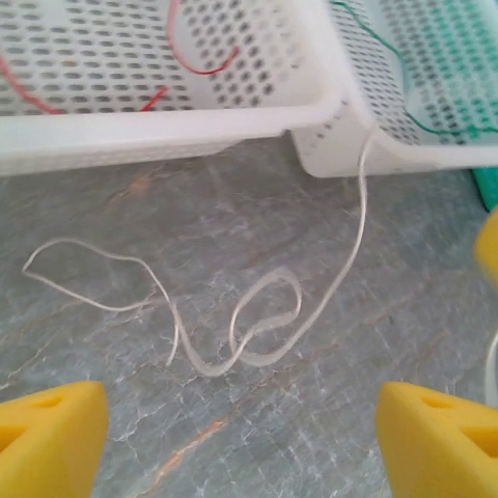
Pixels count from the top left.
**Check: the white basket located at (93, 57) lies to the left of the end effector? Yes or no?**
yes

**gripper pushed 40 cm where it points... still short of the white basket located at (93, 57)? Yes or no?**
no

